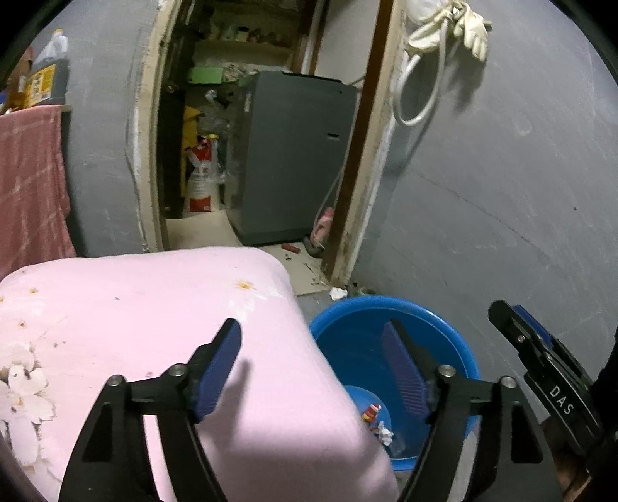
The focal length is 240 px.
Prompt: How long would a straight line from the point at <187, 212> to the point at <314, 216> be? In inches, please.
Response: Approx. 34.1 in.

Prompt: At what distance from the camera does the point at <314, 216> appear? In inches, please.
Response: Approx. 48.7 in.

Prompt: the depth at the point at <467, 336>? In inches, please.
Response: Approx. 23.1 in.

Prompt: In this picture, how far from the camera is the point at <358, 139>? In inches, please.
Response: Approx. 30.3 in.

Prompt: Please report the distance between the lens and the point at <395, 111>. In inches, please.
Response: Approx. 21.5 in.

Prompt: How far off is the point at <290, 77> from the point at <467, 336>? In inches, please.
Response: Approx. 45.4 in.

